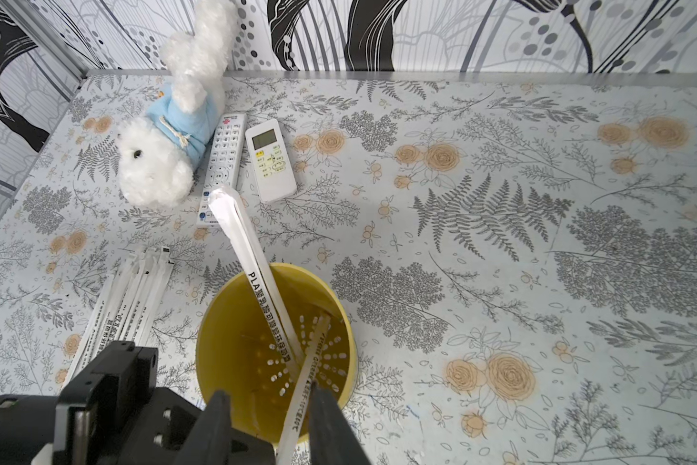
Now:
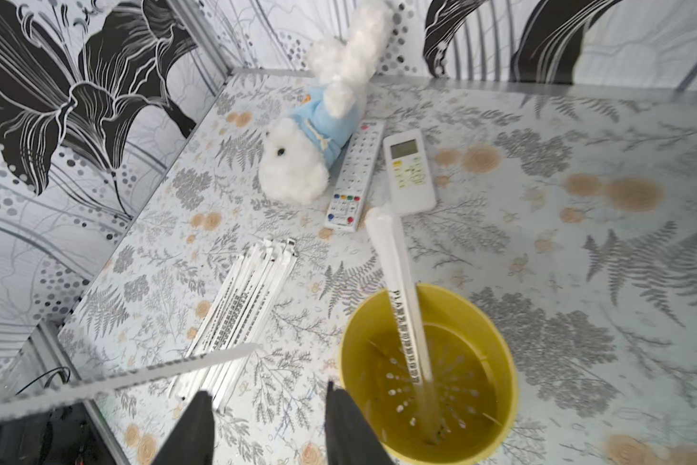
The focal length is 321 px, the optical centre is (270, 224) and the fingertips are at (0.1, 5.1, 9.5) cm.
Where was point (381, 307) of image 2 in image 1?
[244, 294]
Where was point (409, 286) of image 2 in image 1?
[263, 265]
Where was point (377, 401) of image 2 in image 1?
[260, 392]
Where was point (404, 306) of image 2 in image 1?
[262, 287]
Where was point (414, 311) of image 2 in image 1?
[272, 290]
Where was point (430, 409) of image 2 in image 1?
[303, 382]
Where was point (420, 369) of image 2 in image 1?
[289, 346]
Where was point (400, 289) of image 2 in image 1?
[255, 270]
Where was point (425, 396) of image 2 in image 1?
[296, 371]
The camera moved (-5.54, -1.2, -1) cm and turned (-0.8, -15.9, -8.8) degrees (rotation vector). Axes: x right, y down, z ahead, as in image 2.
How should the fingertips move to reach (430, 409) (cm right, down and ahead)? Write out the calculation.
In image 1: (303, 382)
Lens distortion: small
Without the rotation = (303, 382) rotated by (0.8, 15.9, 8.8) degrees = (371, 396)
Shift in x = 371 - 430 = -59 px
Pixels from centre = 371 - 270 = 101 px
Depth = (focal length * move right - pixels from centre * move ahead) / shift = (321 * (-5.54) - 101 * (-1)) / (-59) = (-1778.34 - (-101)) / (-59) = -1677.34 / (-59) = 28.4 cm
Right of the camera ≈ 14.2 cm
Down from the camera ≈ 15.2 cm
Offset = (right, down, depth) - fingertips = (14.2, 15.2, 28.4) - (0.1, 5.1, 9.5) = (14.1, 10.1, 18.9) cm
Is that point where the fingertips would close? no
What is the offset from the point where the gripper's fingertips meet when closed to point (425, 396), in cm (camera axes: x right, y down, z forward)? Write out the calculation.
In image 1: (296, 371)
Lens distortion: small
Without the rotation = (296, 371) rotated by (0.8, 15.9, 8.8) degrees = (365, 383)
Shift in x = 365 - 425 = -60 px
Pixels from centre = 365 - 270 = 95 px
Depth = (focal length * move right - pixels from centre * move ahead) / shift = (321 * (-5.54) - 95 * (-1)) / (-60) = (-1778.34 - (-95)) / (-60) = -1683.34 / (-60) = 28.1 cm
Right of the camera ≈ 13.6 cm
Down from the camera ≈ 14.1 cm
Offset = (right, down, depth) - fingertips = (13.6, 14.1, 28.1) - (0.1, 5.1, 9.5) = (13.5, 9.0, 18.6) cm
Is that point where the fingertips would close? no
